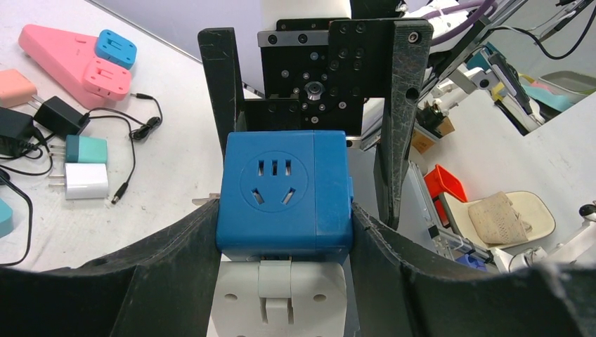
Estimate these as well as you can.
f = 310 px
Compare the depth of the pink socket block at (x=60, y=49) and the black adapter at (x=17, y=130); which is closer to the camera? black adapter
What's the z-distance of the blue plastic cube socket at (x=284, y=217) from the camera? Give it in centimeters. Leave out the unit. 13
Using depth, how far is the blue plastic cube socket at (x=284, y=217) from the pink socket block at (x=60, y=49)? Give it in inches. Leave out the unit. 19
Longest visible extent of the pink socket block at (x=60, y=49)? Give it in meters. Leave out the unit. 0.15
